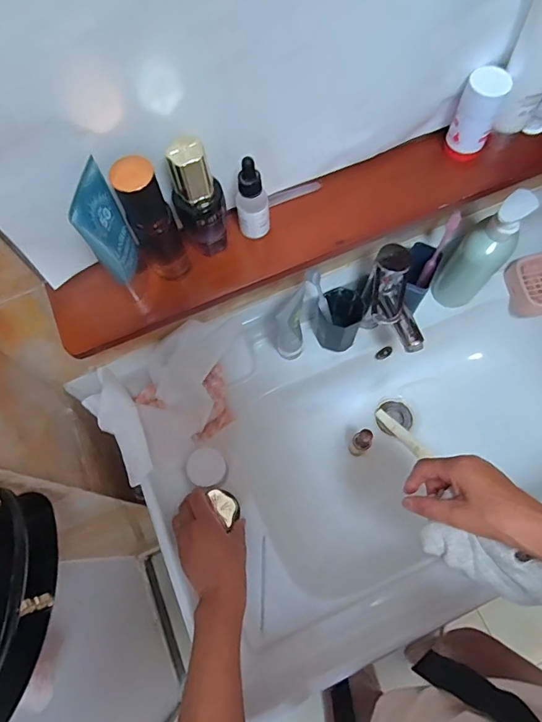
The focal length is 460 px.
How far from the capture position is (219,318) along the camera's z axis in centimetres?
63.8

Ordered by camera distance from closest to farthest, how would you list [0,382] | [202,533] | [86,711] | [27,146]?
[27,146] < [0,382] < [202,533] < [86,711]

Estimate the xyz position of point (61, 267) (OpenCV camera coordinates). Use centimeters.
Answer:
(-18.6, -8.3, 40.8)

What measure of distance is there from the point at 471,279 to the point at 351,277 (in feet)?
0.601

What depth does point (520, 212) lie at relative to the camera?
0.524 meters

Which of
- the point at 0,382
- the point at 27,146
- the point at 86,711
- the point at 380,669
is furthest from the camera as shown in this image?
the point at 380,669

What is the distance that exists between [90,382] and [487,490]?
20.99 inches

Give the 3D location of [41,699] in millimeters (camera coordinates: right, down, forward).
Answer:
(-285, 420, 569)

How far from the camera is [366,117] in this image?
41.0 centimetres

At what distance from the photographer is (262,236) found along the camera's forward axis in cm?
44.2

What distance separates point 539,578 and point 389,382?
414mm

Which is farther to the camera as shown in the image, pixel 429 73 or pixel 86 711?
pixel 86 711

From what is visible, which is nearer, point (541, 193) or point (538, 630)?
point (541, 193)

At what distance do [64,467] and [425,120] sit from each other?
54.1cm

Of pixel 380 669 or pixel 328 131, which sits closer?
pixel 328 131

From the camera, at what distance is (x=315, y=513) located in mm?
682

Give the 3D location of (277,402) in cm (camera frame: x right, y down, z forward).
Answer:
(1.0, 6.6, 72.7)

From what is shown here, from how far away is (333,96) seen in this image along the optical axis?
39.5 cm

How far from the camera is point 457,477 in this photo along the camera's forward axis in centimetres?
43.3

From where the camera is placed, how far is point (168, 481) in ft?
2.023

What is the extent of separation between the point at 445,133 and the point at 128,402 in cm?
46.8

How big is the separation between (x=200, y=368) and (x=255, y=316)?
106 mm

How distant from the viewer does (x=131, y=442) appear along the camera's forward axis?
575mm
